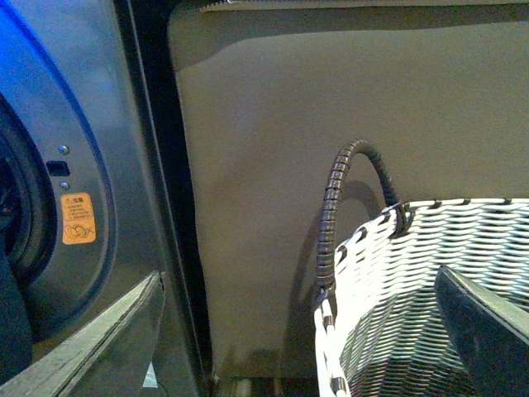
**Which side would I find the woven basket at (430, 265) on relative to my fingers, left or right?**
Right.

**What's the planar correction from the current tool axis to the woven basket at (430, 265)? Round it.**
0.17 meters right, then 0.16 meters down.

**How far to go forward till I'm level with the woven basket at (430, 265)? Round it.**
0.19 meters.

